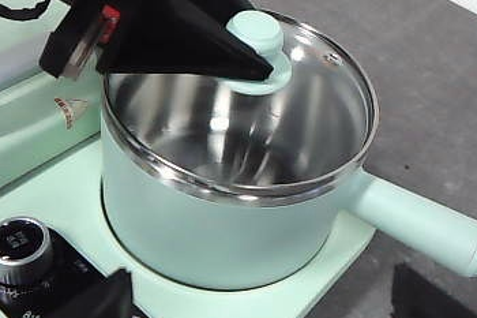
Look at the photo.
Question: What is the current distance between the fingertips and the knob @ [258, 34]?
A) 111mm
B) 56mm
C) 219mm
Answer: C)

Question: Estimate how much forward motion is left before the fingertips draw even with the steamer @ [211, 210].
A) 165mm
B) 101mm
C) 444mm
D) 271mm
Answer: A)

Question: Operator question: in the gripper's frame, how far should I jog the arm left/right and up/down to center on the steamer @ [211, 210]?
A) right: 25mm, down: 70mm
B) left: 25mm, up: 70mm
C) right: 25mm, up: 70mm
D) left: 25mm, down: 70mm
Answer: D)

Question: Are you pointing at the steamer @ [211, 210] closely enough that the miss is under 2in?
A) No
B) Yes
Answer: A)

